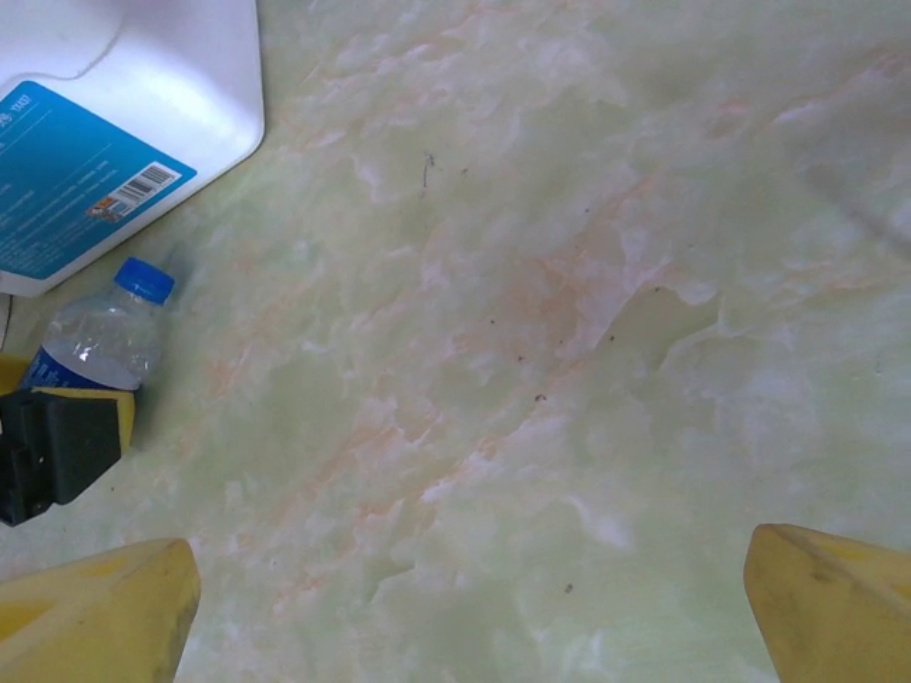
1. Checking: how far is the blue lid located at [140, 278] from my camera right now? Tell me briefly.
33.0 cm, roughly.
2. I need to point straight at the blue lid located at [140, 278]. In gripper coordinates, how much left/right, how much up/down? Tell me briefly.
Go 19.3 cm left and 3.1 cm down.
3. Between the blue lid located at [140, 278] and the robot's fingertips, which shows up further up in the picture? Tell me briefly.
The blue lid located at [140, 278] is further up in the picture.
